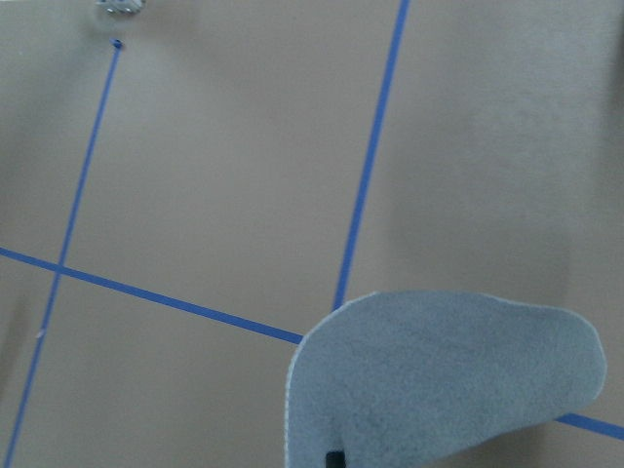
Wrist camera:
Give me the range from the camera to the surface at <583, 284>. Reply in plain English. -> Approximately 41 cm.
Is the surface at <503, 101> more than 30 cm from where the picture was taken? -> Yes
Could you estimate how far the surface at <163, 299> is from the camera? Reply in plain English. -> 59 cm.
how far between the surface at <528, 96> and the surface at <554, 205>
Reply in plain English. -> That's roughly 11 cm.
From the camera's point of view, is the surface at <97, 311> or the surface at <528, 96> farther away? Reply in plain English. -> the surface at <97, 311>
